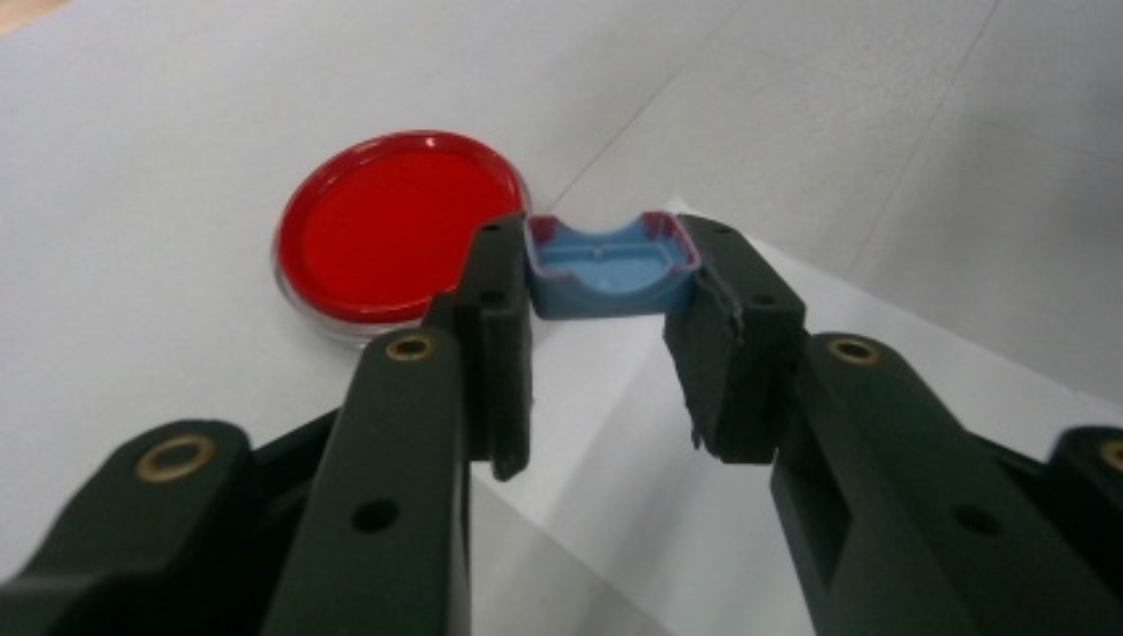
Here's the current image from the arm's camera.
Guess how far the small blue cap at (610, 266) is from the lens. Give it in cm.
8 centimeters
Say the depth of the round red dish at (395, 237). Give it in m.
0.17 meters
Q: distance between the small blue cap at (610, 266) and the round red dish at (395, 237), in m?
0.11 meters
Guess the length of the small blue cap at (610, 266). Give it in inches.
1 inch
